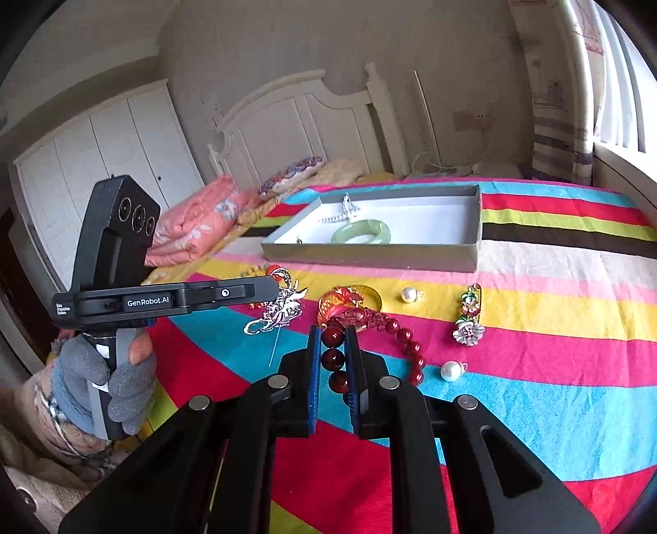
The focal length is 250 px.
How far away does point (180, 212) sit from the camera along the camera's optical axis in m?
1.057

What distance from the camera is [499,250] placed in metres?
0.222

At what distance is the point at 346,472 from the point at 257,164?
1.776 metres

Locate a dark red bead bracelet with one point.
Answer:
(334,358)

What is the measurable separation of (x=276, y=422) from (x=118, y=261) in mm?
166

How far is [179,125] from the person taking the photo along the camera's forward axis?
1.790 metres

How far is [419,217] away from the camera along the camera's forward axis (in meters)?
0.331

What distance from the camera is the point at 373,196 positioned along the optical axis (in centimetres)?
40.2

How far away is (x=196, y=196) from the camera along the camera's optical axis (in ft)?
3.791

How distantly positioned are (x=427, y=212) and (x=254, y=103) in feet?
4.776

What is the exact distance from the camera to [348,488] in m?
0.102

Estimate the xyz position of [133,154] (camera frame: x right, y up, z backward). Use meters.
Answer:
(-1.718, 1.021, -1.522)

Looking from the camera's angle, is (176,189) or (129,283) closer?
(129,283)

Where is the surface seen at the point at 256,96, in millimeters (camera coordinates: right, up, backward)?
(-447, 1053, -1211)

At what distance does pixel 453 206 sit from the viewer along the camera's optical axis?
329mm

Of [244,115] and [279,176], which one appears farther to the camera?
[244,115]

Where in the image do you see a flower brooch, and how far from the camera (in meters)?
[468, 323], 0.155 meters

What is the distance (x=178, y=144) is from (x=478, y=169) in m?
2.385

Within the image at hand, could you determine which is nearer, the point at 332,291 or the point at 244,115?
the point at 332,291
